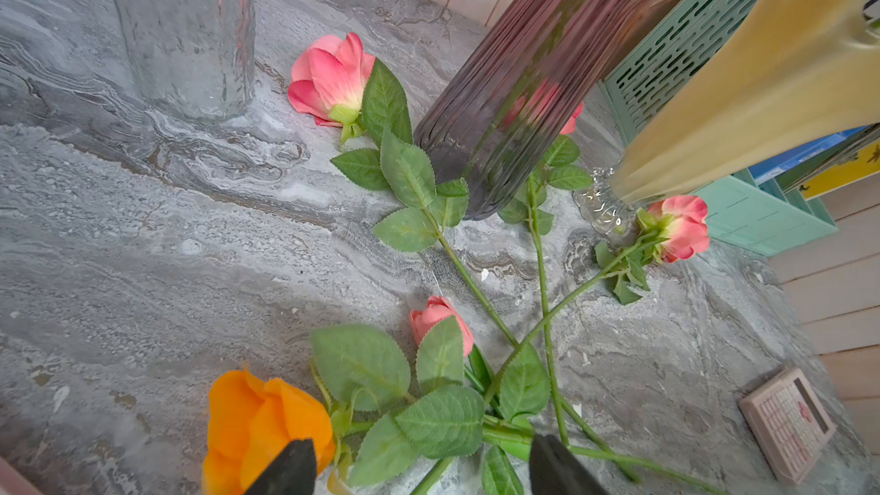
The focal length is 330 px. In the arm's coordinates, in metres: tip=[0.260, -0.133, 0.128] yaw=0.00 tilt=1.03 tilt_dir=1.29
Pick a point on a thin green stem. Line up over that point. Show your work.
Thin green stem: pixel (419, 493)
Where the gripper would land: (344, 451)
Offset right in the image ≈ 0.045 m
Offset up in the image ≈ -0.019 m
Image right, in the arm's axes = (cos(yaw), sin(yaw)) = (cos(0.00), sin(0.00)) = (1.000, 0.000)
Image up, in the arm's axes = (-sin(yaw), cos(yaw)) = (0.000, 1.000)
Move = offset right × image right + offset up × image up = 0.045 × (1.000, 0.000) + (-0.019) × (0.000, 1.000) = (0.045, -0.019) m
Goal = tip + move = (0.260, -0.133) + (0.045, -0.019) = (0.305, -0.152) m
Length of the move = √(0.045² + (-0.019)²) = 0.049 m
Lined up already (within 0.02 m)? 0.049 ≥ 0.02, so no
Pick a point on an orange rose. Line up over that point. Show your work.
Orange rose: pixel (267, 414)
Where the gripper would land: (344, 451)
Offset right in the image ≈ -0.041 m
Offset up in the image ≈ 0.013 m
Image right, in the arm's axes = (cos(yaw), sin(yaw)) = (cos(0.00), sin(0.00)) = (1.000, 0.000)
Image up, in the arm's axes = (-sin(yaw), cos(yaw)) = (0.000, 1.000)
Move = offset right × image right + offset up × image up = -0.041 × (1.000, 0.000) + 0.013 × (0.000, 1.000) = (-0.041, 0.013) m
Goal = tip + move = (0.260, -0.133) + (-0.041, 0.013) = (0.219, -0.120) m
Length of the move = √((-0.041)² + 0.013²) = 0.043 m
Lined up already (within 0.02 m)? 0.043 ≥ 0.02, so no
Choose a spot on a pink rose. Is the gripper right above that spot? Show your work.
Pink rose: pixel (439, 309)
Where the gripper would land: (344, 451)
Offset right in the image ≈ 0.050 m
Offset up in the image ≈ 0.077 m
Image right, in the arm's axes = (cos(yaw), sin(yaw)) = (cos(0.00), sin(0.00)) = (1.000, 0.000)
Image up, in the arm's axes = (-sin(yaw), cos(yaw)) = (0.000, 1.000)
Move = offset right × image right + offset up × image up = 0.050 × (1.000, 0.000) + 0.077 × (0.000, 1.000) = (0.050, 0.077) m
Goal = tip + move = (0.260, -0.133) + (0.050, 0.077) = (0.310, -0.056) m
Length of the move = √(0.050² + 0.077²) = 0.092 m
Lined up (within 0.02 m)? 0.092 ≥ 0.02, so no
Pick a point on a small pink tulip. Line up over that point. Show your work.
Small pink tulip: pixel (333, 68)
Where the gripper would land: (344, 451)
Offset right in the image ≈ -0.041 m
Offset up in the image ≈ 0.234 m
Image right, in the arm's axes = (cos(yaw), sin(yaw)) = (cos(0.00), sin(0.00)) = (1.000, 0.000)
Image up, in the arm's axes = (-sin(yaw), cos(yaw)) = (0.000, 1.000)
Move = offset right × image right + offset up × image up = -0.041 × (1.000, 0.000) + 0.234 × (0.000, 1.000) = (-0.041, 0.234) m
Goal = tip + move = (0.260, -0.133) + (-0.041, 0.234) = (0.219, 0.101) m
Length of the move = √((-0.041)² + 0.234²) = 0.238 m
Lined up already (within 0.02 m)? 0.238 ≥ 0.02, so no
